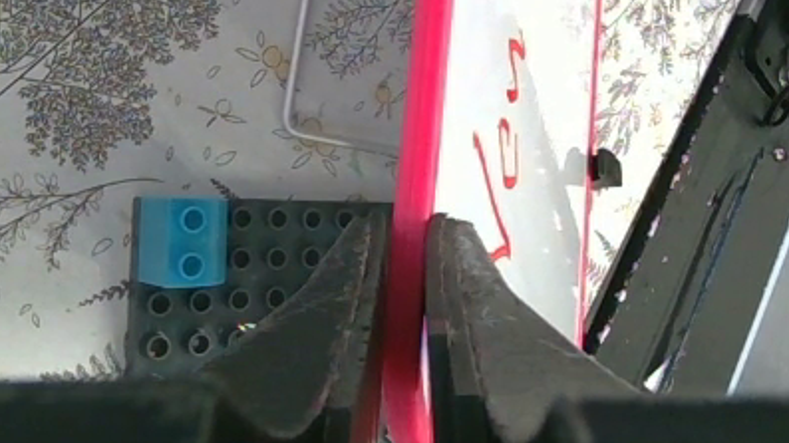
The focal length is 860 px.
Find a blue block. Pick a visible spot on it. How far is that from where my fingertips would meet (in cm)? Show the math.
Where the fingertips would meet: at (414, 240), depth ≈ 14.9 cm
Blue block: at (179, 223), depth ≈ 30.0 cm
Ahead = object depth − fingertip depth = 30.0 − 14.9 = 15.1 cm
Right of the fingertips ≈ -8.5 cm
Down from the fingertips ≈ 1.3 cm
Distance = √(ahead² + right² + down²) = √(15.1² + (-8.5)² + 1.3²) = 17.4 cm
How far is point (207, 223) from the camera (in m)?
0.31
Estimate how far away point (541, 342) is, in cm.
9.0
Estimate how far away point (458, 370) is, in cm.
8.1
